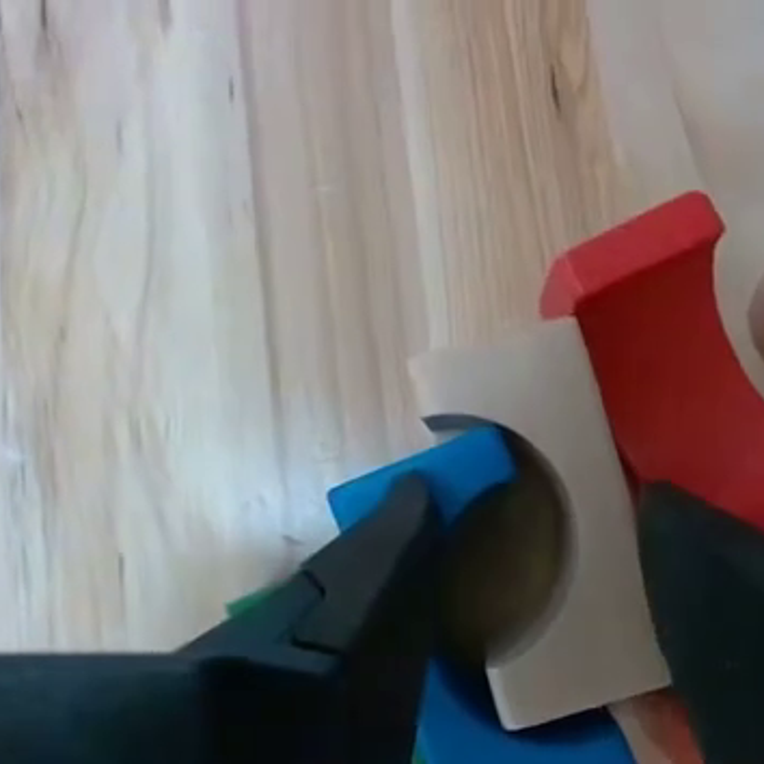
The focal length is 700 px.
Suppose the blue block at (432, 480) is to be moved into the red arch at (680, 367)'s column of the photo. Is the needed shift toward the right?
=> yes
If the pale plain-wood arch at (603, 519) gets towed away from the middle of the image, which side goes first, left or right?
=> right
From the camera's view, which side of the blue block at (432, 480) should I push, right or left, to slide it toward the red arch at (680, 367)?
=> left
